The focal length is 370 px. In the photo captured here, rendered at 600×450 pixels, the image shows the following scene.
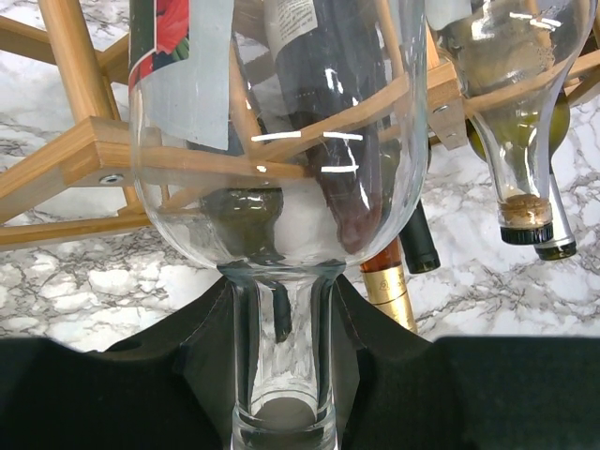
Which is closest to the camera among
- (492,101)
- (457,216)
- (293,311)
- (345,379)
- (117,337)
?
(345,379)

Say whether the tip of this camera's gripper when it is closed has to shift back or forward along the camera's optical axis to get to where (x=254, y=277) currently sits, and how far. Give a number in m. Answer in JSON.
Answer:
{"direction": "back", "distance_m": 0.040}

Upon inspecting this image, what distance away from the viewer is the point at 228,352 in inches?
4.21

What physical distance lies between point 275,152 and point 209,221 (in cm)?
2.5

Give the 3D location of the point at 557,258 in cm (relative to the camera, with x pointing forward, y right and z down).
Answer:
(29.5, 20.6, 2.3)

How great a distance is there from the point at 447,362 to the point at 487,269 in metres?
0.491

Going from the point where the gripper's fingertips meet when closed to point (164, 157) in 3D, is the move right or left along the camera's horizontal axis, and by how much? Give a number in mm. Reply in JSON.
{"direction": "left", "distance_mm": 27}

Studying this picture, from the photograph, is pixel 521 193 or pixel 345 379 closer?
pixel 345 379

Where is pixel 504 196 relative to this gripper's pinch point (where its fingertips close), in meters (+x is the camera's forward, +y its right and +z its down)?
(0.081, 0.134, -0.040)

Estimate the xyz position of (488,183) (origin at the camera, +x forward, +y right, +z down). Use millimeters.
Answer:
(487, 247, -62)

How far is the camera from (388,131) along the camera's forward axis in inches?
3.98

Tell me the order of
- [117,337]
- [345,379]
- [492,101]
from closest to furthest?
[345,379] → [492,101] → [117,337]

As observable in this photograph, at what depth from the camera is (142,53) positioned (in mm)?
89

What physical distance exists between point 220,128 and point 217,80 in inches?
0.42

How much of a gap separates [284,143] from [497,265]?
469 mm

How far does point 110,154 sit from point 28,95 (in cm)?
28.8

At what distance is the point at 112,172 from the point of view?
0.124 m

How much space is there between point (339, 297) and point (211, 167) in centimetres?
5.2

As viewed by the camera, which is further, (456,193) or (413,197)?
(456,193)

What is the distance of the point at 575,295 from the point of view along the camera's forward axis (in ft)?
1.691

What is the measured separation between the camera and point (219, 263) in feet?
0.345

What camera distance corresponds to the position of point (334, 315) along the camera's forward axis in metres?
0.107

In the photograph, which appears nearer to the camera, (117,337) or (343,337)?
(343,337)

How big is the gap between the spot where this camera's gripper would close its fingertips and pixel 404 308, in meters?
0.138

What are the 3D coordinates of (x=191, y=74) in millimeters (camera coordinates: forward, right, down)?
(83, -25, -35)

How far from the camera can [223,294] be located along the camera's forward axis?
0.111 m

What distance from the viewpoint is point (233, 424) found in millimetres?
117
